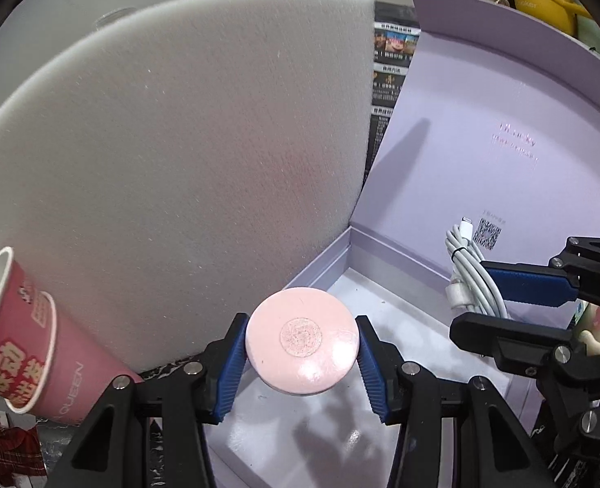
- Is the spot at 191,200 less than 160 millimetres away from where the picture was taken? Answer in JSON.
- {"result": true}
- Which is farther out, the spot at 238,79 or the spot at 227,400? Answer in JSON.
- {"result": "spot at 238,79"}
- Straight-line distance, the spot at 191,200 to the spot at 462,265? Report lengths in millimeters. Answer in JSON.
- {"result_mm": 140}
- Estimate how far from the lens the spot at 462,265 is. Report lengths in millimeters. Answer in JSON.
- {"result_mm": 93}
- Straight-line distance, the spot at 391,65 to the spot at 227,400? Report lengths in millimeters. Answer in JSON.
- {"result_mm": 287}
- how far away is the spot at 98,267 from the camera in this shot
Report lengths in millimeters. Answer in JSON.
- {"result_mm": 115}
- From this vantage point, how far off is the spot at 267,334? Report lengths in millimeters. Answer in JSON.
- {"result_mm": 100}
